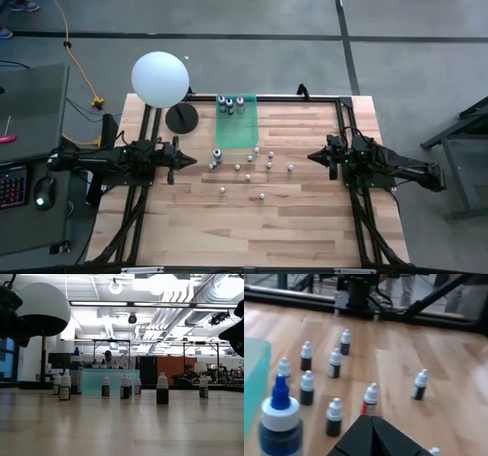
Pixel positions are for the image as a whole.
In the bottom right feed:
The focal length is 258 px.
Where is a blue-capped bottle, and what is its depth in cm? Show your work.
Pixel: (279, 436)
Edges: (259, 426), (302, 426)
Span in pixels = 302 − 259 = 43 px
True span ≈ 3.1 cm
Depth = focal length × true span / span in pixels = 258 × 3.1 / 43 = 18.6 cm
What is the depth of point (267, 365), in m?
0.338
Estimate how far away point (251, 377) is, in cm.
27.9
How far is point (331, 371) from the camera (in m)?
0.416
